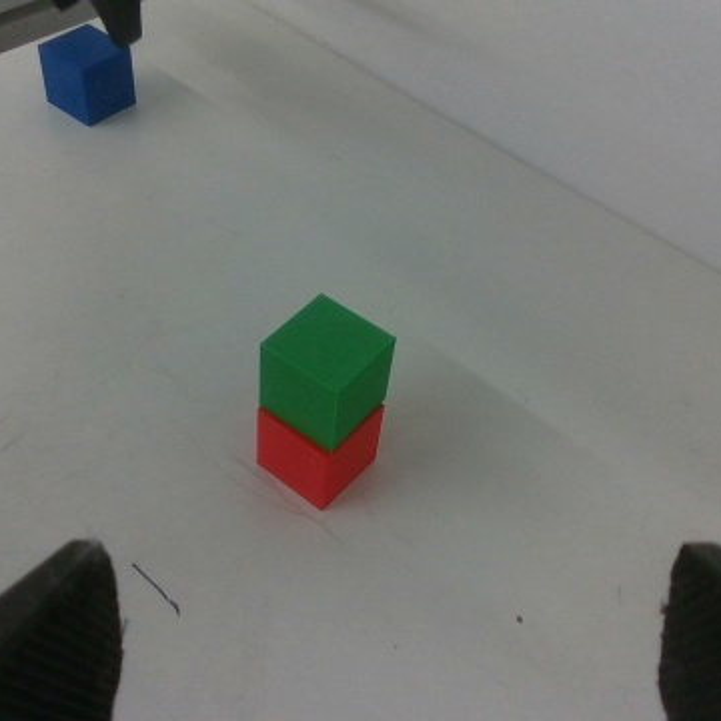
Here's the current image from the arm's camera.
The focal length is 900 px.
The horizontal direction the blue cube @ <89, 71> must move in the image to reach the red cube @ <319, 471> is right.
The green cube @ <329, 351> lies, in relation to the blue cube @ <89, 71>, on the right side of it in the image.
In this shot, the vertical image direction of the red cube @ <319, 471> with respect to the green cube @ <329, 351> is down.
